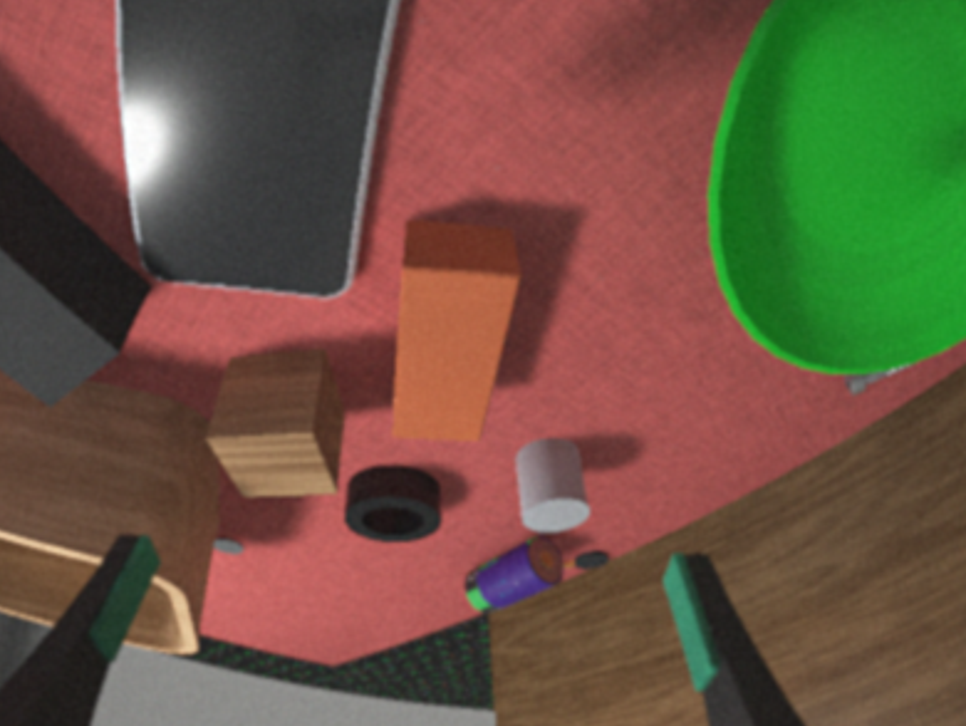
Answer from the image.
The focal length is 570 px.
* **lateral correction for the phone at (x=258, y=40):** left
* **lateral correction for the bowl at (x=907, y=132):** right
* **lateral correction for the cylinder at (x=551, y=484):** right
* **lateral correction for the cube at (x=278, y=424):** left
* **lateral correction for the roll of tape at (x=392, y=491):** left
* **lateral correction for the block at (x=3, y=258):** left
